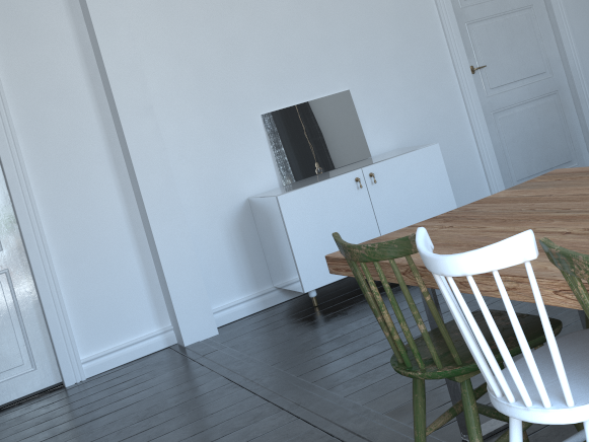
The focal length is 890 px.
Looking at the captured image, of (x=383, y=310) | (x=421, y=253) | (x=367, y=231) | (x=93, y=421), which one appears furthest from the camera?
(x=367, y=231)

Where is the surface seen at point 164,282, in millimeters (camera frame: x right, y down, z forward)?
(-796, 367, 5651)

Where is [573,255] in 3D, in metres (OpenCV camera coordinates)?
(0.51, 0.06, 1.65)

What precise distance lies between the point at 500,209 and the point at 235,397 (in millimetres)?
1895

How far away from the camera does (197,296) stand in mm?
5677

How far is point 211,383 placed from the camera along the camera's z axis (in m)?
4.69

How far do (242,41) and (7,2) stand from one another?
1.52m

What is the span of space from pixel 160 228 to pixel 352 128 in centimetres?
156

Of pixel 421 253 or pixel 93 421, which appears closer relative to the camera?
pixel 421 253

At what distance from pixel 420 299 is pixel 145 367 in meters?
1.67

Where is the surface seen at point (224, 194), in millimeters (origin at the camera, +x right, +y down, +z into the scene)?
(-460, -181, 5944)

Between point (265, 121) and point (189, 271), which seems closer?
point (189, 271)

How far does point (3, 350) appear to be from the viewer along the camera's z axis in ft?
18.1

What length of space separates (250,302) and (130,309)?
2.58 feet

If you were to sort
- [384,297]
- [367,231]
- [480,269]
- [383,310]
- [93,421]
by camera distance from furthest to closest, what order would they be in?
[367,231]
[384,297]
[93,421]
[383,310]
[480,269]

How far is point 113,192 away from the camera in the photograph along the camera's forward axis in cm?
567

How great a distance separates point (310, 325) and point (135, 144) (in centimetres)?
154

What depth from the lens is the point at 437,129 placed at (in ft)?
21.5

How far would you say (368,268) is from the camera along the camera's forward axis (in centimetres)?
272

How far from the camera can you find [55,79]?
18.1 ft

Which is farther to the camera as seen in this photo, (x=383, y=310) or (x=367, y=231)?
(x=367, y=231)

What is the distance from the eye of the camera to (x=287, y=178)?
6055mm

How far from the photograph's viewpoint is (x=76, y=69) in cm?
557
